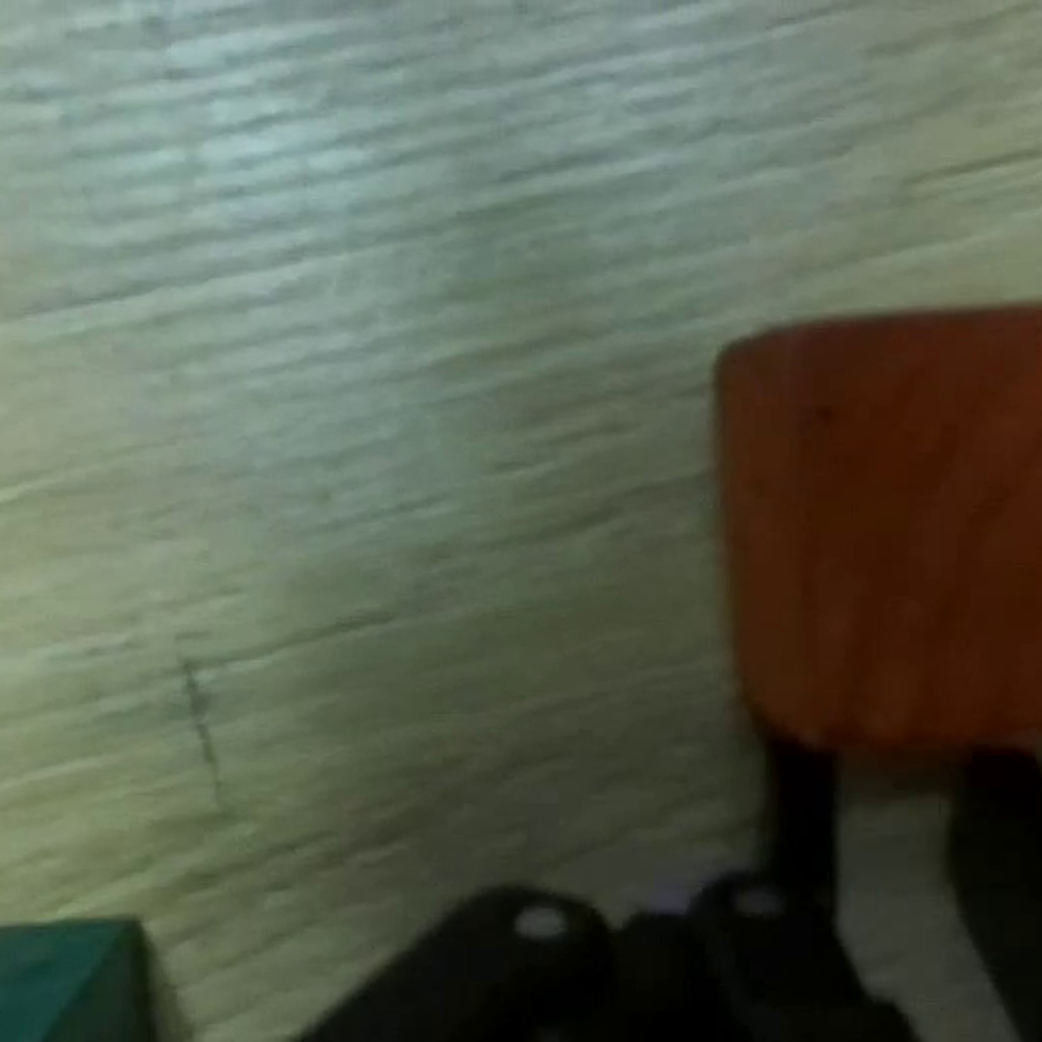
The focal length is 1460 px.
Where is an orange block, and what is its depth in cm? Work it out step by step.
Pixel: (965, 452)
Opposite edges: (958, 310), (985, 745)
Apparent size = √((985 − 958)² + (745 − 310)²) = 436 px
Real size ≈ 3.9 cm
Distance from the camera = focal length × real size ÷ apparent size = 1460 × 3.9 ÷ 436 = 13.1 cm
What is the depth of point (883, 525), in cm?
13.1
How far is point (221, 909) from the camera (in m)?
0.17
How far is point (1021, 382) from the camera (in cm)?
13.0
